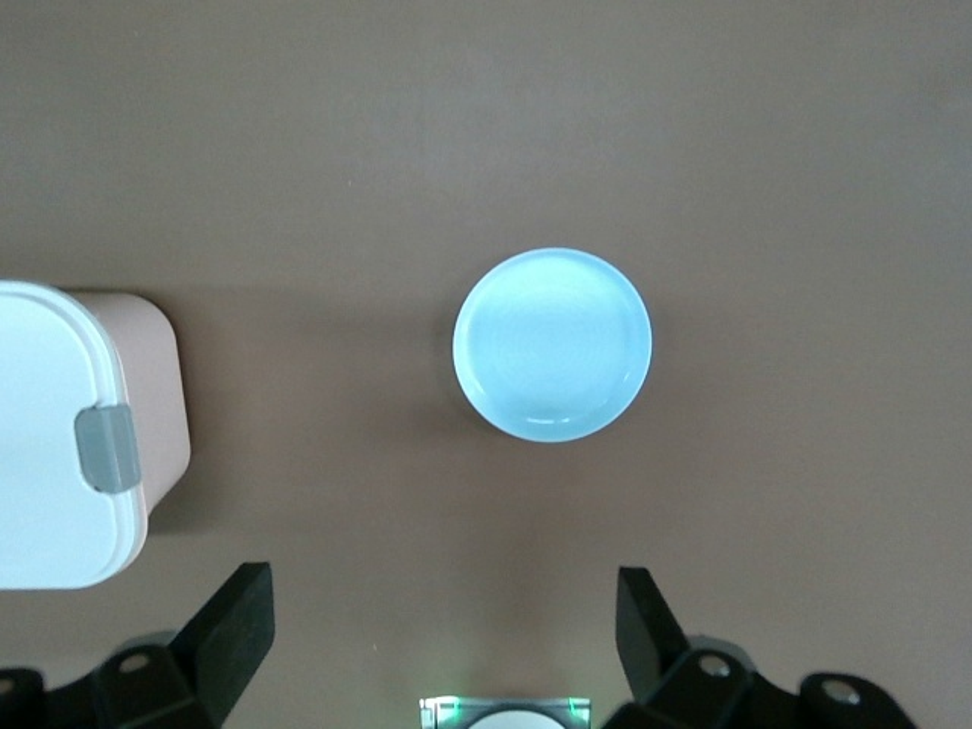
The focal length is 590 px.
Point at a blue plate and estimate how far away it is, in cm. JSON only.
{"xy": [552, 343], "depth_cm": 56.0}
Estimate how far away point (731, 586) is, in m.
0.638
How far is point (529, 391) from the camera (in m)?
0.571
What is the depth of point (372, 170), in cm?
52.3
